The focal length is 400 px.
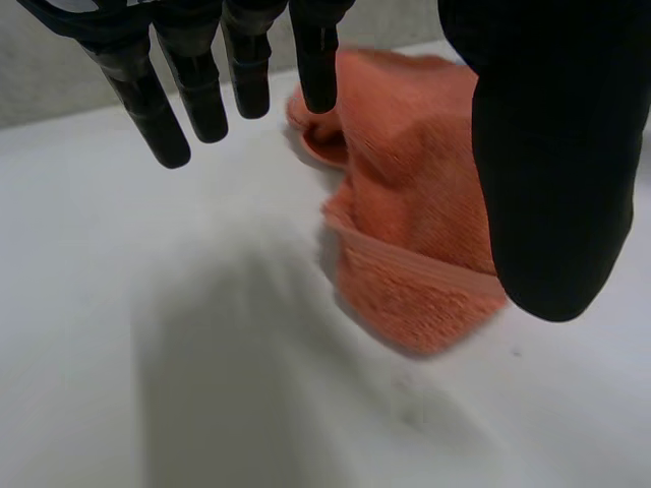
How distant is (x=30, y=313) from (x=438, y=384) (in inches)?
14.74

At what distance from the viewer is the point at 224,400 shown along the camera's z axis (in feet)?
1.054

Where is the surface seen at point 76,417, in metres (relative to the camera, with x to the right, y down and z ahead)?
(-0.194, 0.132, 0.307)

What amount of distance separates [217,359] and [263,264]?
0.370ft

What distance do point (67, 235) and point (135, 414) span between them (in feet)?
0.758

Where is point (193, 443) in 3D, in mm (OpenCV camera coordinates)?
(-100, 148, 298)

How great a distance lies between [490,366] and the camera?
1.147 feet

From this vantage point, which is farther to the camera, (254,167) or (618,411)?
(254,167)

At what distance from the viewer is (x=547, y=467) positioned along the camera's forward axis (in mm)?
293

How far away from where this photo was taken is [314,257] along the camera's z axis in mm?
430

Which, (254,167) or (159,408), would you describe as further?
(254,167)

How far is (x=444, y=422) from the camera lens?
31.3 centimetres

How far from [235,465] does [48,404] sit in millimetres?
159

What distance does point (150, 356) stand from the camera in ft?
1.130

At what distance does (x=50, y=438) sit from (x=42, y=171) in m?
0.353

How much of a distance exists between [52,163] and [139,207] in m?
0.160

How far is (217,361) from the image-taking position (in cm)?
34.4

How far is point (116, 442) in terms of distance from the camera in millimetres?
296

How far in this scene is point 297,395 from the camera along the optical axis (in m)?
0.325

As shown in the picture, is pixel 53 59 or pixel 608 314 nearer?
pixel 608 314

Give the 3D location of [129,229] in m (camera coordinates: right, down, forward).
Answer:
(-0.221, -0.020, 0.446)
